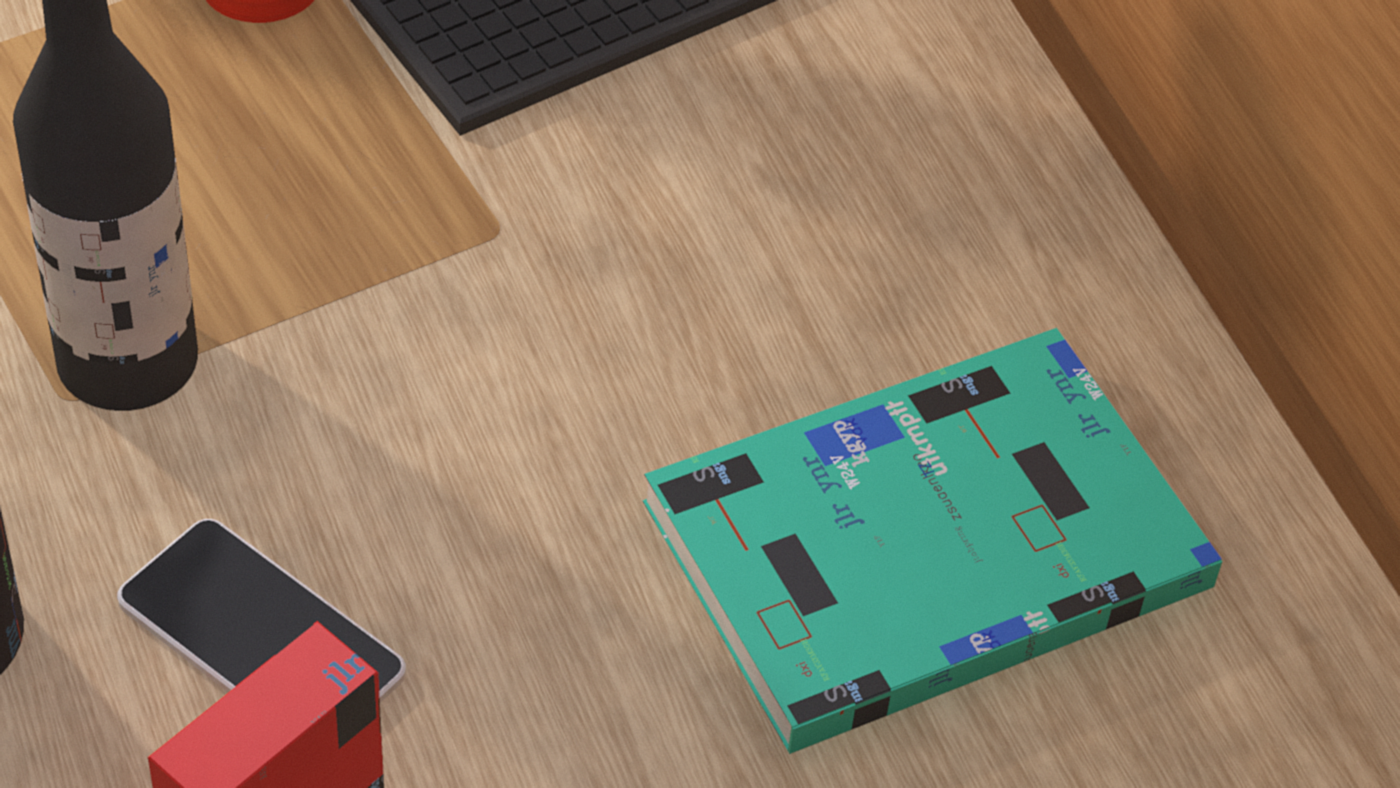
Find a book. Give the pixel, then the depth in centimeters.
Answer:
(926, 537), 155.0 centimeters

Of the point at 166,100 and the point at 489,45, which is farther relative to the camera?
the point at 489,45

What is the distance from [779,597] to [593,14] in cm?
43.3

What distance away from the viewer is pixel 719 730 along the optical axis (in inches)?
58.99

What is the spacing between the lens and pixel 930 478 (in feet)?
5.16

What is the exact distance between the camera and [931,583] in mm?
1532

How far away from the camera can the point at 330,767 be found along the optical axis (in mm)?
1308

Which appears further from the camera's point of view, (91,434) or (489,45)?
(489,45)

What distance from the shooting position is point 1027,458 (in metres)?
1.58

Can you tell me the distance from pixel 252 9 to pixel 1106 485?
0.58 metres

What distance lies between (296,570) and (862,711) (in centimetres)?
29.9

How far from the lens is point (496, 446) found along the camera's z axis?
63.06 inches

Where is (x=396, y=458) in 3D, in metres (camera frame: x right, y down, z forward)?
(-0.160, 0.034, 1.593)

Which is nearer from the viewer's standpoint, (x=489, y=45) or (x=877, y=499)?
(x=877, y=499)

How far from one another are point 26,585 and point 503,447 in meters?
0.26

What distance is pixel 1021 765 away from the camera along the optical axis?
58.86 inches

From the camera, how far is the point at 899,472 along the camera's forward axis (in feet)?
5.17

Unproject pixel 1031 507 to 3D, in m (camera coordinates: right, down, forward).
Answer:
(0.172, 0.059, 1.565)
